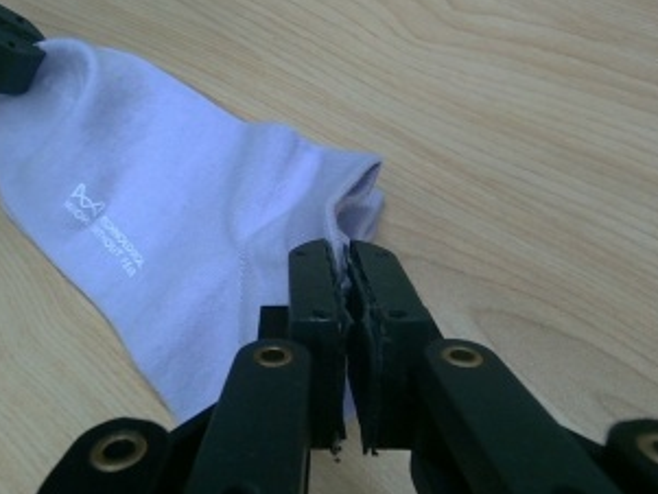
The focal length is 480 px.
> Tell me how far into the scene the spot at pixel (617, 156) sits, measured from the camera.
about 0.172 m
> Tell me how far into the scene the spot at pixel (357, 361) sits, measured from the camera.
about 0.086 m
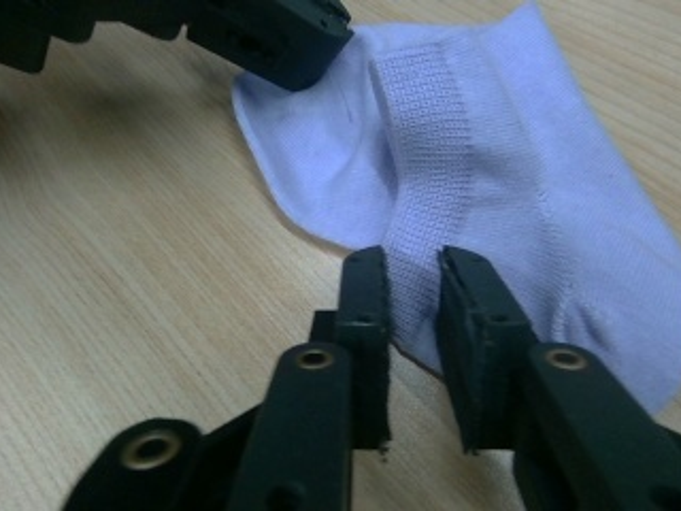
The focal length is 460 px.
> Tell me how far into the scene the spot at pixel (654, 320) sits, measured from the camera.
about 0.095 m
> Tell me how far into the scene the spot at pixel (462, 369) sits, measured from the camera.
about 0.075 m
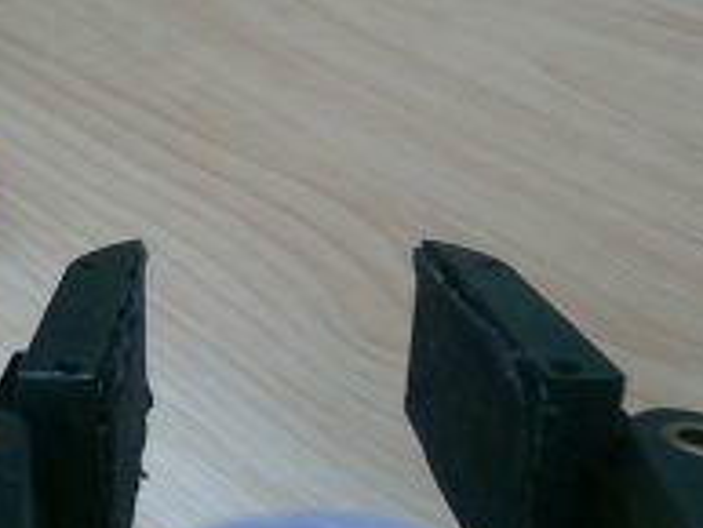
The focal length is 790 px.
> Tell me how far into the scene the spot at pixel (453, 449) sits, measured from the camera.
about 0.090 m
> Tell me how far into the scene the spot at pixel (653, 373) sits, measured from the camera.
about 0.216 m
